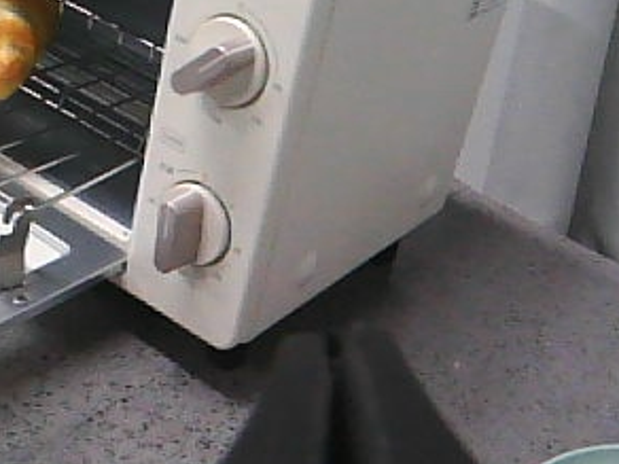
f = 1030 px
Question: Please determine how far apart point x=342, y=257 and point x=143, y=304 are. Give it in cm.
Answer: ~10.1 cm

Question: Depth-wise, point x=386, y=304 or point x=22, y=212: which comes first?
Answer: Point x=22, y=212

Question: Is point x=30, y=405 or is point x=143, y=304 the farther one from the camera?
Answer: Point x=143, y=304

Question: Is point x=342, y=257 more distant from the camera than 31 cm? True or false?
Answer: True

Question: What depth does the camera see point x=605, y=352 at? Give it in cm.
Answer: ~57.7 cm

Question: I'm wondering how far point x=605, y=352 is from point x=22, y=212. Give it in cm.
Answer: ~32.3 cm

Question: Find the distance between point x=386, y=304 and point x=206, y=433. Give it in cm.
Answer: ~15.3 cm

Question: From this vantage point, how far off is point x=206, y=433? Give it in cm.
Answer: ~45.2 cm

